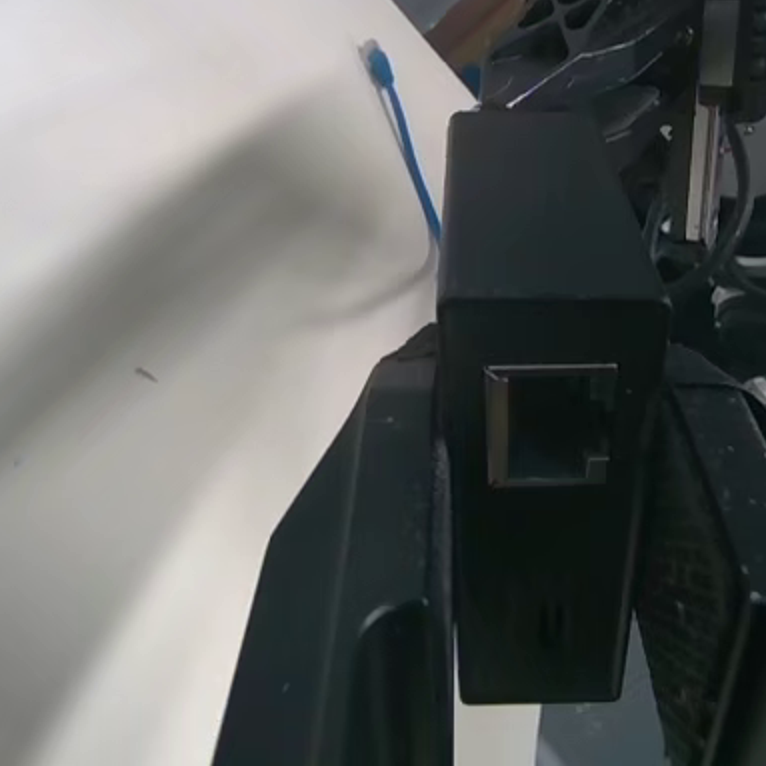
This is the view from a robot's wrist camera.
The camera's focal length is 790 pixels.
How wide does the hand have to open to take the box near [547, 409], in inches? It's about 0.7 in across.
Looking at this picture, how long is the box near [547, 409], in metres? About 0.070 m.
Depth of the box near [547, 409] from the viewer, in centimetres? Approximately 7.1 cm.
